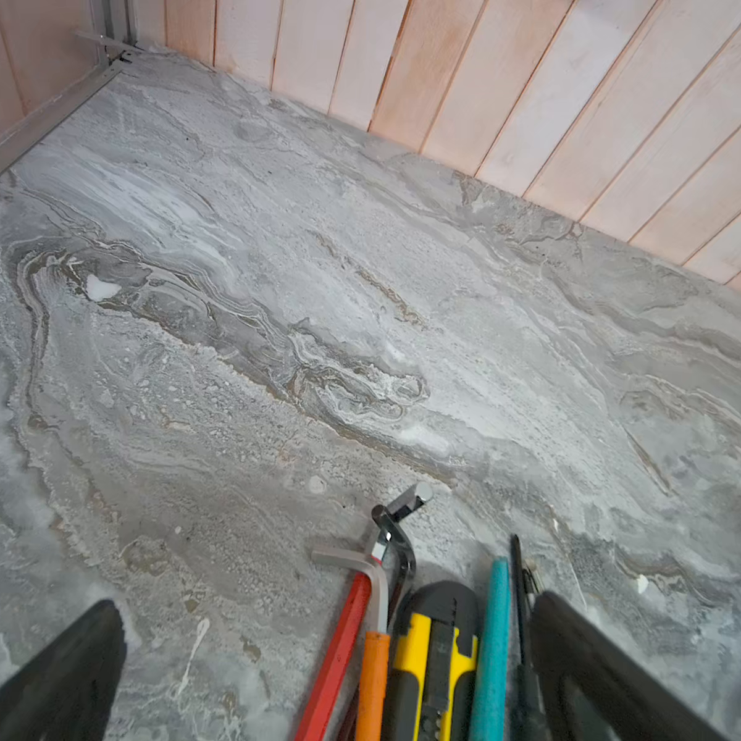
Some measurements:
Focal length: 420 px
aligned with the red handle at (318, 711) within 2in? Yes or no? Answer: no
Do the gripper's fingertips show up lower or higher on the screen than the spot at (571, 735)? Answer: higher
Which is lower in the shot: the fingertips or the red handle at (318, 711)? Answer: the red handle at (318, 711)
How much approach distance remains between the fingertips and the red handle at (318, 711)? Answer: roughly 4.2cm
